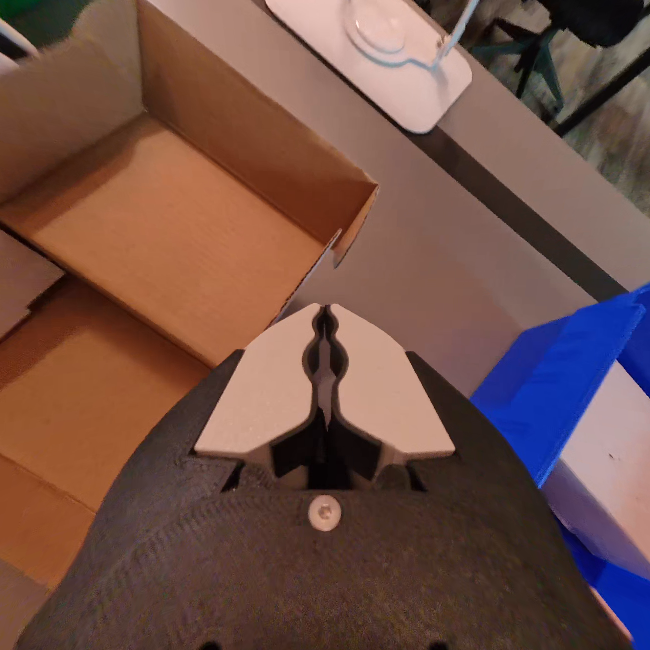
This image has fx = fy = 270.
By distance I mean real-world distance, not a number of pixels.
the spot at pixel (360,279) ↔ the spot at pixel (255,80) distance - 22 cm
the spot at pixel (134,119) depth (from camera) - 16 cm
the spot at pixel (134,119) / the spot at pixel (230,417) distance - 19 cm
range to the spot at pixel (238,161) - 17 cm
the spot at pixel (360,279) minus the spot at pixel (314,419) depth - 17 cm
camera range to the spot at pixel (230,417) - 7 cm
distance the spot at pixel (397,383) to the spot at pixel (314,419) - 3 cm
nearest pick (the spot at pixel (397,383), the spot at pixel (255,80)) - the spot at pixel (397,383)
